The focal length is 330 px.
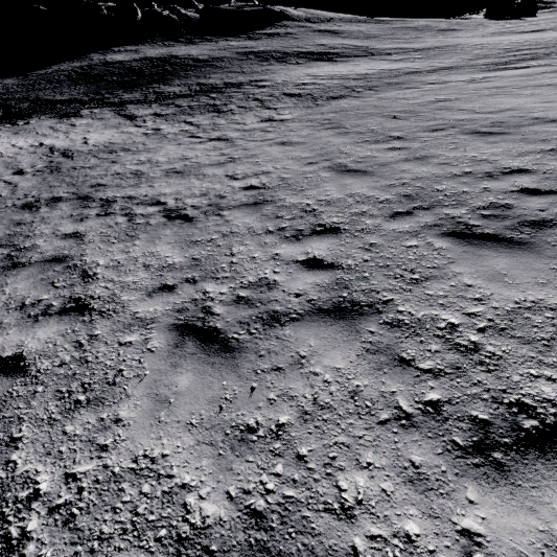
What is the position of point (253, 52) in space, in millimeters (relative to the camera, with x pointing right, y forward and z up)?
(-2747, 38964, 25709)

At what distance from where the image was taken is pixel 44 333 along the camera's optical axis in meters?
4.73

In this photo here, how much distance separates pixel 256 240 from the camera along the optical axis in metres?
5.91

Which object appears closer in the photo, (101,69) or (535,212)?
(535,212)

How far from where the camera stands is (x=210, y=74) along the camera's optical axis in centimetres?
3138

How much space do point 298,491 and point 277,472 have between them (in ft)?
0.72

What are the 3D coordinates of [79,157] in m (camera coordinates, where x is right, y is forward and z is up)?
(-8.73, 15.41, 5.33)

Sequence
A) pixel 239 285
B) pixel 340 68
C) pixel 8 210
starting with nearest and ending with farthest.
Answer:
pixel 239 285 < pixel 8 210 < pixel 340 68

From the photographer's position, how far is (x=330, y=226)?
19.3 feet

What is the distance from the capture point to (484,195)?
228 inches

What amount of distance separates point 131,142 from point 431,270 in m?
16.2

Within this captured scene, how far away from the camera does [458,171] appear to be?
22.6 ft

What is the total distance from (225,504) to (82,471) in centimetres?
136

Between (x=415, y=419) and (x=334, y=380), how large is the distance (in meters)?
0.78

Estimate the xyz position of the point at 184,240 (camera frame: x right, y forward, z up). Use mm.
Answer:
(-1755, 6430, 699)

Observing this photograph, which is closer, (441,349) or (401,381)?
(401,381)

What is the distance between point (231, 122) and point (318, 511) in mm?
17338

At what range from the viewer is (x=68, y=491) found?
2.80 m

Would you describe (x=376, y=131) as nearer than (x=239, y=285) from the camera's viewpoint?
No

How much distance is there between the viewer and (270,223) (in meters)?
6.42

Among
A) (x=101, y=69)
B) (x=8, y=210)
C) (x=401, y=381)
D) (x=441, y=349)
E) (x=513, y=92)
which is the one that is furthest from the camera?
(x=101, y=69)

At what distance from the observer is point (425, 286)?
4.06 meters

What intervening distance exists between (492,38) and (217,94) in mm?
34084
